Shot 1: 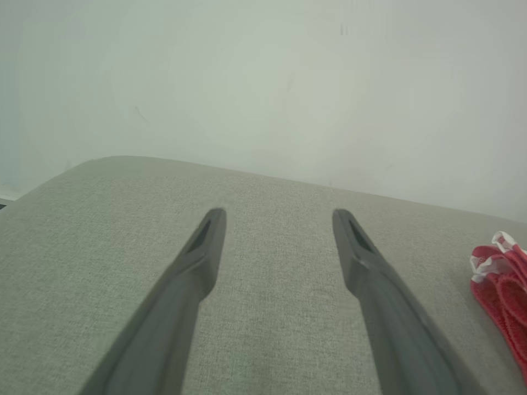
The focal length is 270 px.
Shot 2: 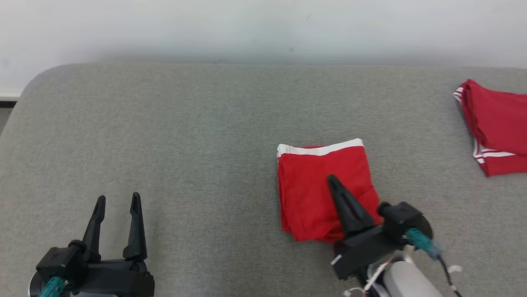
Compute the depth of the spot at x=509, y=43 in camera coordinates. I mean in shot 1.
Seen from the camera, the spot at x=509, y=43 lies at a depth of 47 cm.
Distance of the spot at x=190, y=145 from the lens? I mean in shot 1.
From the lens, the spot at x=190, y=145 is about 61 cm away.
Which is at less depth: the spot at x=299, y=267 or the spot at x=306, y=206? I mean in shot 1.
From the camera's viewpoint, the closer of the spot at x=299, y=267 and the spot at x=306, y=206 is the spot at x=299, y=267.
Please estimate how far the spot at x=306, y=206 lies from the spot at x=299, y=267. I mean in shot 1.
Going straight from the spot at x=306, y=206 to the spot at x=299, y=267 covers 12 cm.
